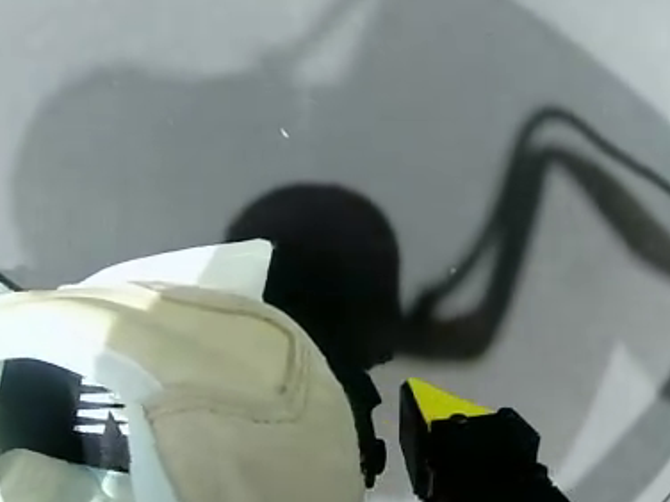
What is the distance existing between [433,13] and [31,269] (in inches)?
8.63

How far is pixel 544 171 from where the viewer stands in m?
0.156

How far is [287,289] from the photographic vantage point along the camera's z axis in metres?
0.145

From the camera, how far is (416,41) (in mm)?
146

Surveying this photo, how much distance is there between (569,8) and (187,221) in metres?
0.234

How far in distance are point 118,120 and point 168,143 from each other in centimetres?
2.7

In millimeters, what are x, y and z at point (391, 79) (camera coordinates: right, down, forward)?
(23, -72, 145)

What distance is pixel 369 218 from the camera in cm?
14.8

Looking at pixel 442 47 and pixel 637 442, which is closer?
pixel 442 47

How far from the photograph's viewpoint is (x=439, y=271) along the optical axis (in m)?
0.152

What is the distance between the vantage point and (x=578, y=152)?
0.158 metres

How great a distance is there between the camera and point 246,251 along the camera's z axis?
12.1cm

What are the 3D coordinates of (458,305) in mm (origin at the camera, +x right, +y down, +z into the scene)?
(53, 23, 154)

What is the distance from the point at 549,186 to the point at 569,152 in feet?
0.078

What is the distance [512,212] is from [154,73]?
0.549 feet

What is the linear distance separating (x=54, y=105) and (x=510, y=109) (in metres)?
0.211

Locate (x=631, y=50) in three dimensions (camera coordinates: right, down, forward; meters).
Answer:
(0.192, -0.130, 0.162)

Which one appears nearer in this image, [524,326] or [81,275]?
[81,275]

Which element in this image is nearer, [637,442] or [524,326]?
[524,326]

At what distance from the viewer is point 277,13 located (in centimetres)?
13.8

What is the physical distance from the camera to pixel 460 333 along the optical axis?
0.155m
